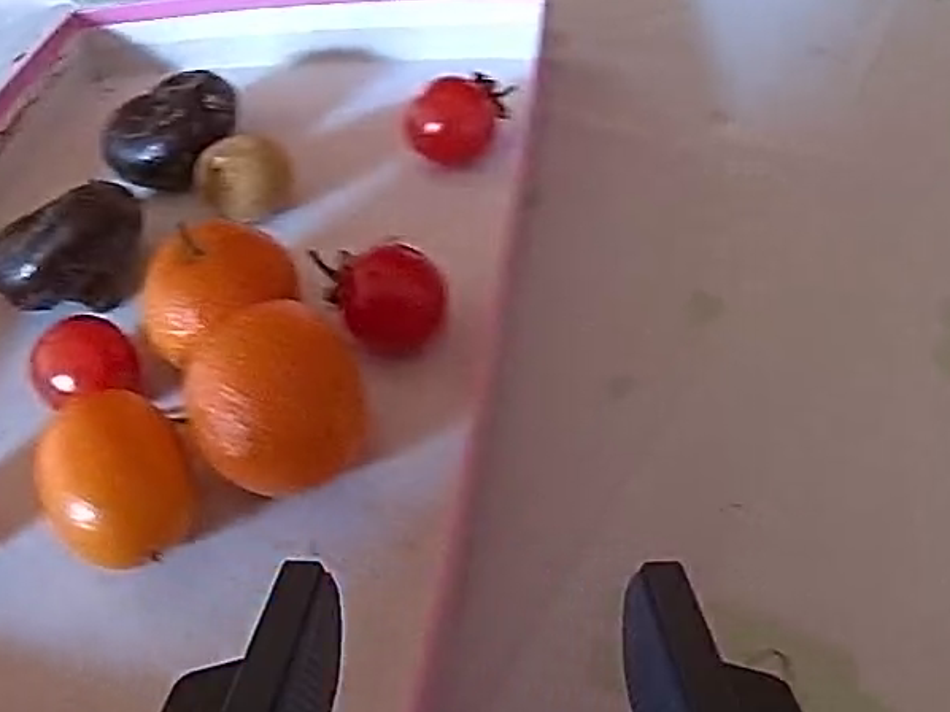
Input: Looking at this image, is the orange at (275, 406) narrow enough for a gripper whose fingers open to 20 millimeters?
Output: no
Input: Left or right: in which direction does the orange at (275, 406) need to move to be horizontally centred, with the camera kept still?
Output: right
